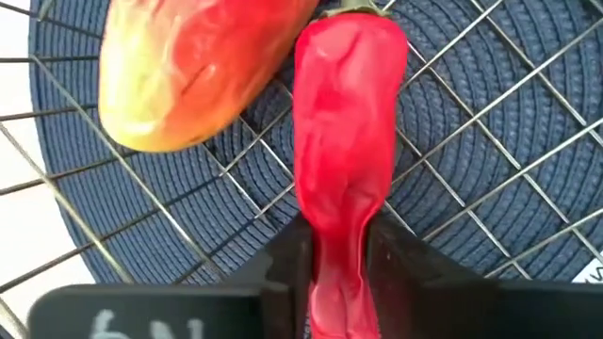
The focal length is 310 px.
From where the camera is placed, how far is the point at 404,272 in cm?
6.7

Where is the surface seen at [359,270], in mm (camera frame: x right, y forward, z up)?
(16, 93, -30)

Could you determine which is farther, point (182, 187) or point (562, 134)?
point (182, 187)

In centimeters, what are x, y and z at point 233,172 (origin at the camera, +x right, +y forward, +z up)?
(-3.8, 15.9, -0.1)

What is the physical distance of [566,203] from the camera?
4.66 inches

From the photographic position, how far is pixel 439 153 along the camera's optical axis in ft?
0.421

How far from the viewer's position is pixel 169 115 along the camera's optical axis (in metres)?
0.100

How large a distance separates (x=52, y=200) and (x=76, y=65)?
9.8 centimetres

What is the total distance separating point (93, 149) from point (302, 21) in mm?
159

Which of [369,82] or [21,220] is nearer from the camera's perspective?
[369,82]

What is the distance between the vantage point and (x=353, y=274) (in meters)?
0.093

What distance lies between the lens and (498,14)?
0.113m

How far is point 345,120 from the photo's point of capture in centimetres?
8.6

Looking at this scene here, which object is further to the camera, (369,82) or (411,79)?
(411,79)

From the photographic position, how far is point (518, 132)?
0.388ft

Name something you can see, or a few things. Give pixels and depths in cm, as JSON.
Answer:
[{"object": "long red pepper", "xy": [344, 141], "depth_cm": 8.7}, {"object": "red-and-yellow pepper", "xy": [199, 66], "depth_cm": 9.6}]

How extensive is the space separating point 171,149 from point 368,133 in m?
0.070

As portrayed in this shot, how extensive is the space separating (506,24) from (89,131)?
22.4 cm
